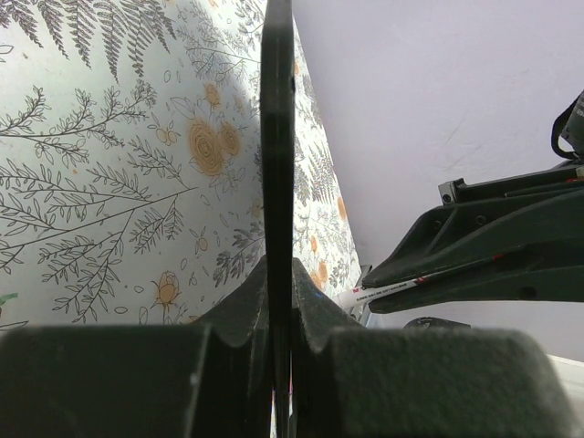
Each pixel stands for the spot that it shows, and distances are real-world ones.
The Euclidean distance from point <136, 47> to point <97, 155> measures 9 cm.
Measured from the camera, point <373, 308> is 21 cm away.
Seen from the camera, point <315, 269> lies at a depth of 44 cm.
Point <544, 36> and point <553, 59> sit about 4 cm from each other.
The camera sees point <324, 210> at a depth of 52 cm.
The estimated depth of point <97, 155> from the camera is 18 cm.
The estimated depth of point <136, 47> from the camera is 23 cm.
